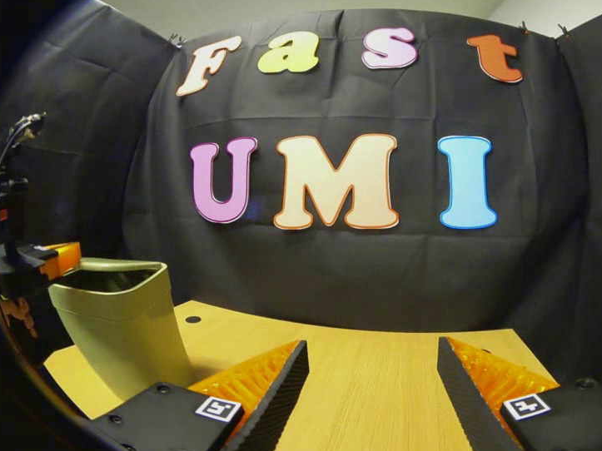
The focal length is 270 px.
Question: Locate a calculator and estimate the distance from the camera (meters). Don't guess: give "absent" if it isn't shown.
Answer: absent

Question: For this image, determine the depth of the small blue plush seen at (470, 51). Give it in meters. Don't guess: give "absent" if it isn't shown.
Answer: absent

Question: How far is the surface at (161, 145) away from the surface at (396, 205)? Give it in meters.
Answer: About 0.934 m

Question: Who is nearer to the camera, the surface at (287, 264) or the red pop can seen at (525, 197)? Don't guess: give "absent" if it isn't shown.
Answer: absent

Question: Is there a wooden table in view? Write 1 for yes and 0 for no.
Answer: 1

